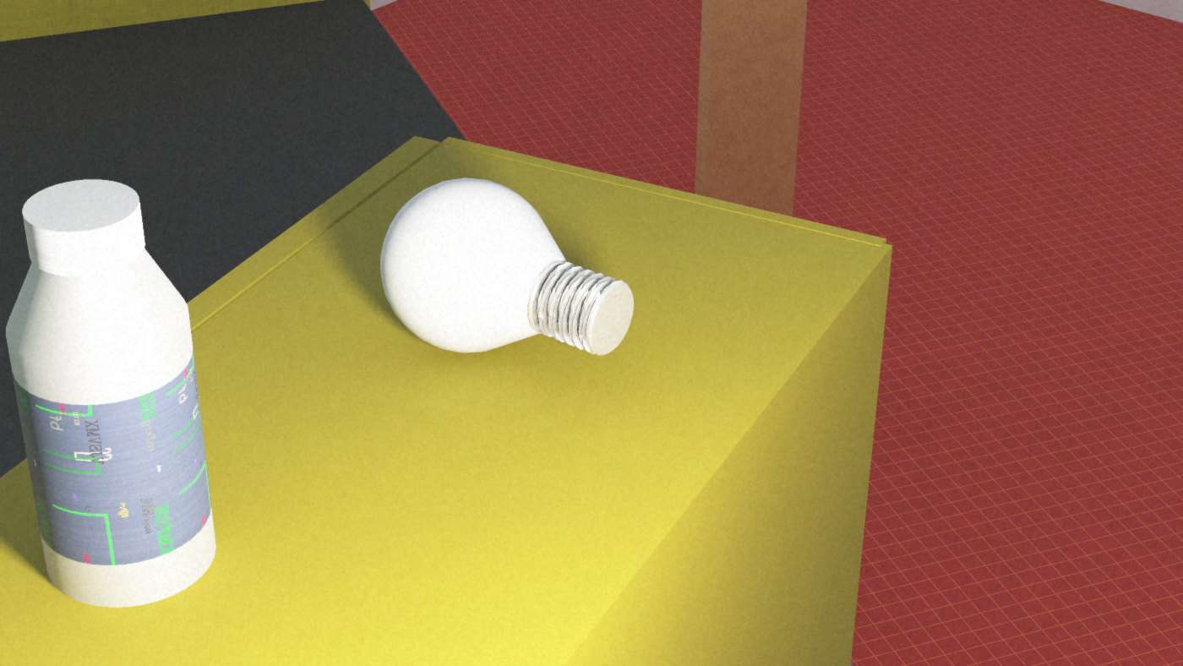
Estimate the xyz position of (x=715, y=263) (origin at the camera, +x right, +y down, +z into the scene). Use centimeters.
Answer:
(4.6, -2.6, 72.2)

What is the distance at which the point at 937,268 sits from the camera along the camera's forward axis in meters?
3.157

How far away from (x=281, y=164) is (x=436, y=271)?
1276 mm

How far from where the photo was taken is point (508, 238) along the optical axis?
63.3 centimetres

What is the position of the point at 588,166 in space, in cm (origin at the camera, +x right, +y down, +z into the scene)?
(-0.5, -29.8, 346.7)

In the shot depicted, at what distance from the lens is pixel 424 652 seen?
0.534 meters

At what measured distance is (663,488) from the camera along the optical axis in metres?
0.600

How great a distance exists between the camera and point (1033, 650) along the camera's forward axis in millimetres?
2350

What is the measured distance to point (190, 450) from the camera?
54.0 centimetres

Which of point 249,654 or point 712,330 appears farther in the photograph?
point 712,330

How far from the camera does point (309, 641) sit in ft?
1.763

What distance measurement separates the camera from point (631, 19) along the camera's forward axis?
159.77 inches

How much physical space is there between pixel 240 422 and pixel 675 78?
322.6cm

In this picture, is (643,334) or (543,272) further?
(643,334)

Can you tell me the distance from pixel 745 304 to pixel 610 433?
0.096 m

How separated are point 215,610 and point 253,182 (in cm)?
132.7

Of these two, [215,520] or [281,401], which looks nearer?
[215,520]
